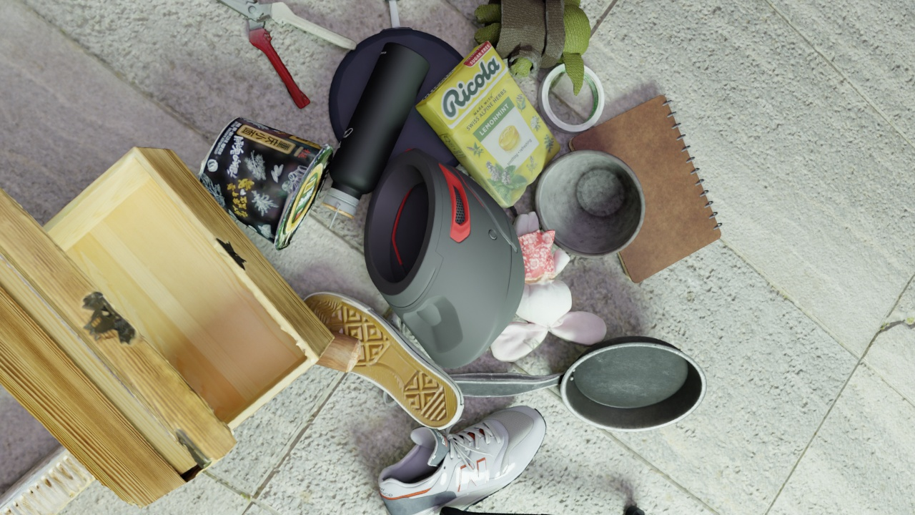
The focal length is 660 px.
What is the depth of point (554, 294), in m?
0.825
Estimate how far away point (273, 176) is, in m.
0.708
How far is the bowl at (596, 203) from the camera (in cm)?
87.3
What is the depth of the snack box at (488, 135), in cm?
83.8
